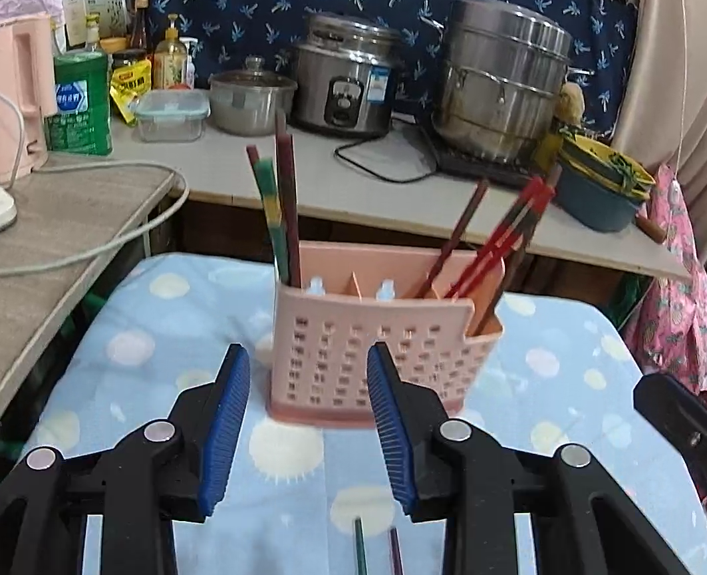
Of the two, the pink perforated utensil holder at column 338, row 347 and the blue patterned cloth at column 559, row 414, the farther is the blue patterned cloth.
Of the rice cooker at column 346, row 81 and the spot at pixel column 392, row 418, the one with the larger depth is the rice cooker at column 346, row 81.
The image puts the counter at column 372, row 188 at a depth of 0.676 meters.
